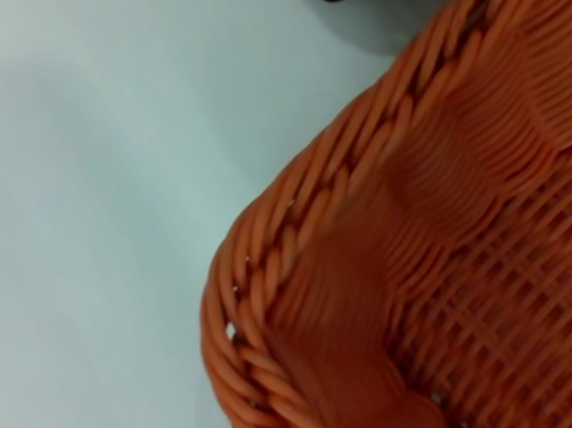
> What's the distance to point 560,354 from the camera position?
0.209 meters.
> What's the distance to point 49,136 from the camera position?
0.267 meters.
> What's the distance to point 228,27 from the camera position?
0.257 meters.
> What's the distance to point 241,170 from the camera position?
0.254 meters.
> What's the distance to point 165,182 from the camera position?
0.259 meters.
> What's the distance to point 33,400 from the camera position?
0.269 meters.
